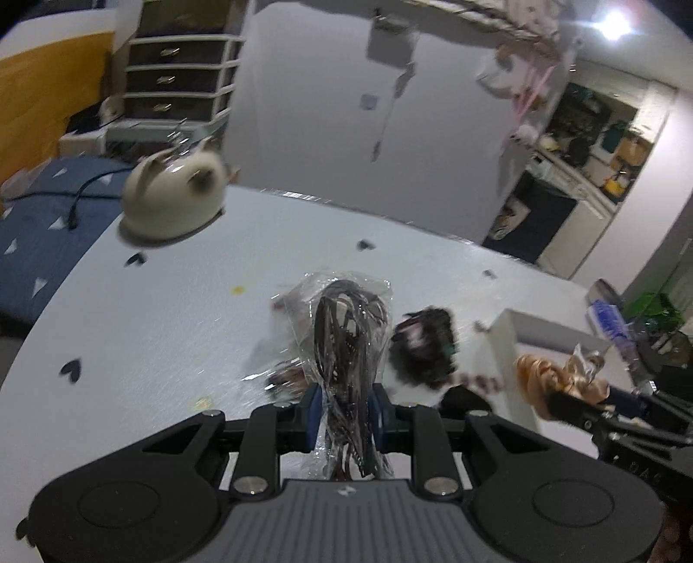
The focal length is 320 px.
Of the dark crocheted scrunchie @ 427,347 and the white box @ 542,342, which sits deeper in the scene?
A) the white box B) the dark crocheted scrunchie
A
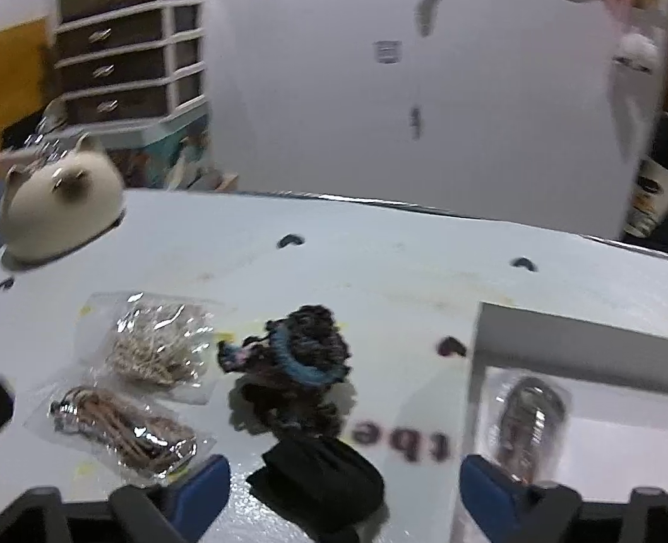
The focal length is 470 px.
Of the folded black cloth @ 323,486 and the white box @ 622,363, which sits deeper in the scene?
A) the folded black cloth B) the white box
B
